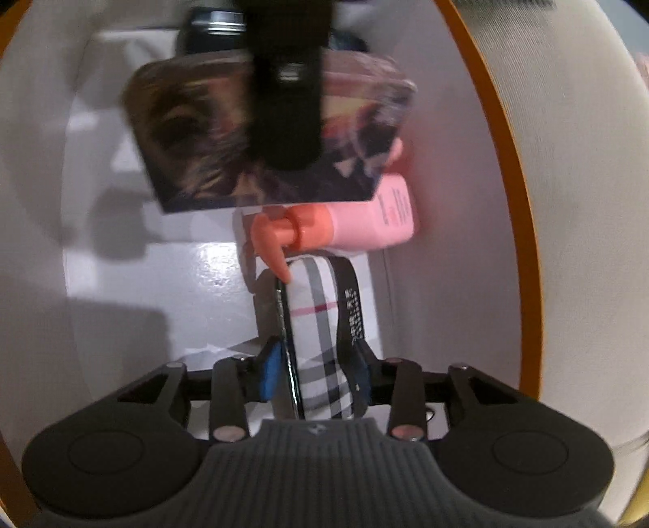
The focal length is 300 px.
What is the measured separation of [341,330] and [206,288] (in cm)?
7.7

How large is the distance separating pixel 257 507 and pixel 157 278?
0.140 meters

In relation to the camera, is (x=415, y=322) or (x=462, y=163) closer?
(x=462, y=163)

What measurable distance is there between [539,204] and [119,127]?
304mm

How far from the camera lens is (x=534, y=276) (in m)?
0.112

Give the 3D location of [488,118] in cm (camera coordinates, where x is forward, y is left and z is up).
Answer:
(11.4, -8.3, 7.5)

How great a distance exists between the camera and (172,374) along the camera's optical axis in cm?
7.9

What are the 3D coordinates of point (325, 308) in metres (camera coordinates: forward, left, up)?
(0.151, -0.004, -0.017)

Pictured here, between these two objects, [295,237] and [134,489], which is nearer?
[134,489]

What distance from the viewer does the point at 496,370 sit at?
0.131 metres

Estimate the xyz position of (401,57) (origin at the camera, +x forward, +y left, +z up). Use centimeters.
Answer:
(14.7, -5.2, 13.5)

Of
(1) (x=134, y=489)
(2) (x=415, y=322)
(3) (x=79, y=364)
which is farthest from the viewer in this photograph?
(2) (x=415, y=322)

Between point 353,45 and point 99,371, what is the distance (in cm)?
26.8

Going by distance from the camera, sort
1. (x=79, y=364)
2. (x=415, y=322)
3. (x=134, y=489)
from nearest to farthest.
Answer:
(x=134, y=489)
(x=79, y=364)
(x=415, y=322)

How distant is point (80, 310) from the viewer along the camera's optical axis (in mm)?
124

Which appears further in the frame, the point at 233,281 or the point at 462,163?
the point at 233,281

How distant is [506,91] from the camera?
190mm

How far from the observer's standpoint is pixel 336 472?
0.045 metres

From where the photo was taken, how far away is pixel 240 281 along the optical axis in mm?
168

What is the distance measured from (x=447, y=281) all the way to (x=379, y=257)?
0.056 m

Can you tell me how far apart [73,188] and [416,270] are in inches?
8.21

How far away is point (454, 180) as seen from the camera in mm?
139

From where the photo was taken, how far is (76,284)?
124 mm
